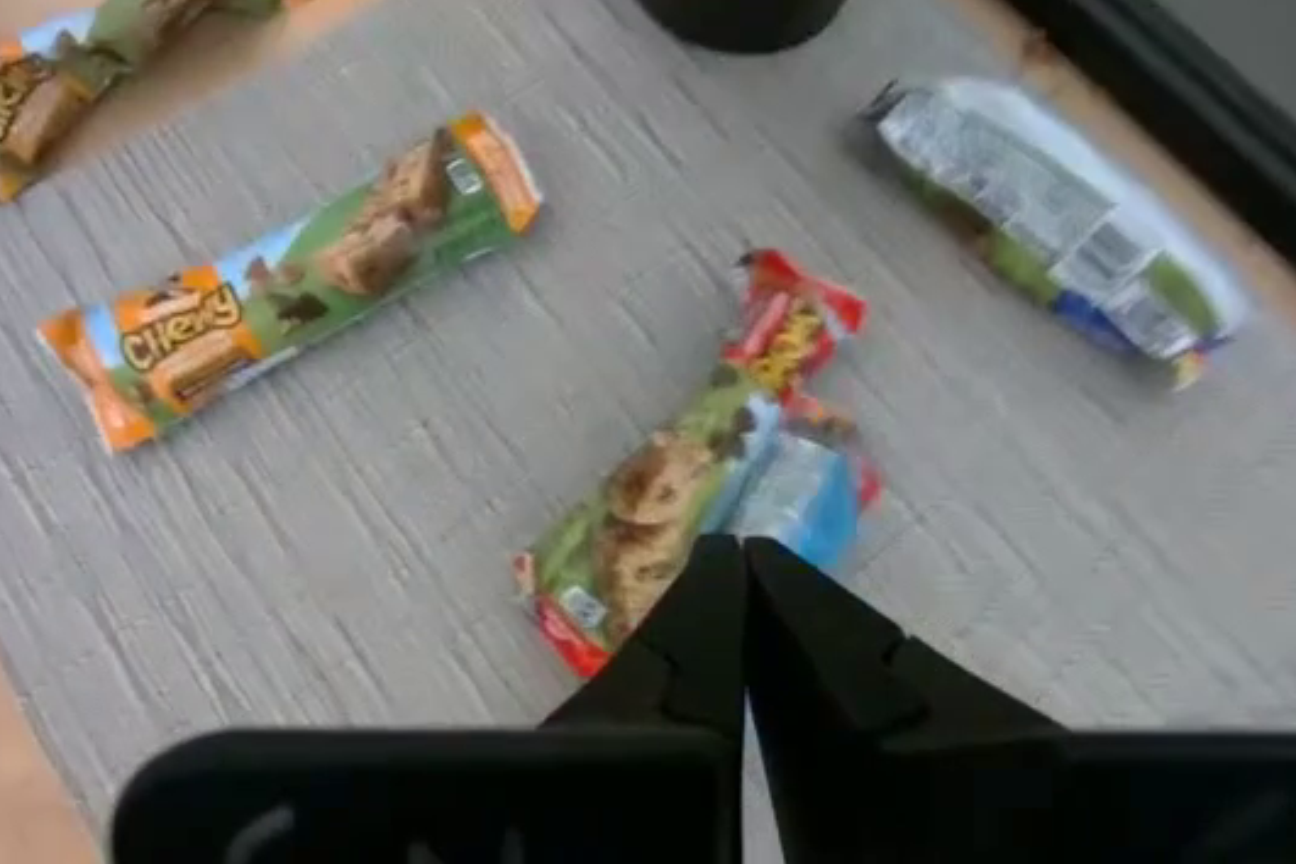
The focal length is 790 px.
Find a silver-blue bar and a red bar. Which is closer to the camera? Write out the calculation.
Silver-blue bar: at (1048, 213), depth ≈ 23.5 cm
Red bar: at (699, 486), depth ≈ 20.2 cm
Comparison: 20.2 < 23.5
Closer to the camera: red bar
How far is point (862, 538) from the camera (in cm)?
22.9
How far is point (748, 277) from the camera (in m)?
0.228
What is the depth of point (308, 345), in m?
0.229
